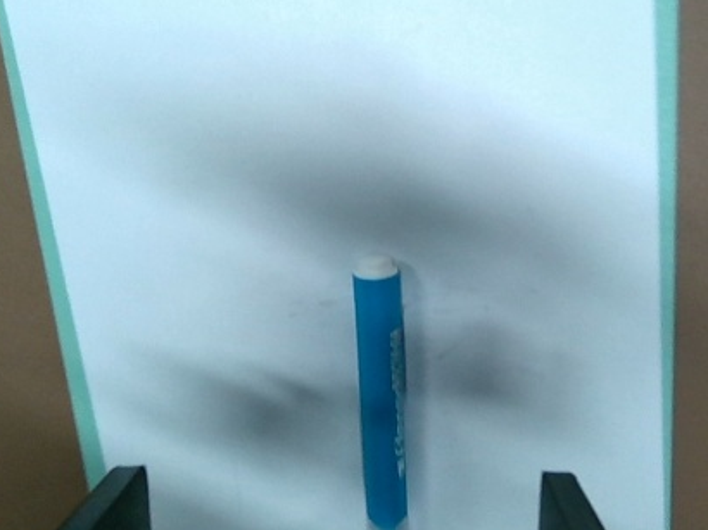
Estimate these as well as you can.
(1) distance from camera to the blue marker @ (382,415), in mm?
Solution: It's 235 mm away.
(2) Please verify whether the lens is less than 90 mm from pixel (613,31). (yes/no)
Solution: no
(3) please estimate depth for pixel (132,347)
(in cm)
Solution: Pixel (132,347) sits about 25.2 cm away.
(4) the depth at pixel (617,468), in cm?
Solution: 24.3 cm.
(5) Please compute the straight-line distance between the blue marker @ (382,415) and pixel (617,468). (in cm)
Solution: That's roughly 9.1 cm.
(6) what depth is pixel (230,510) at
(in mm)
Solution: About 264 mm from the camera.
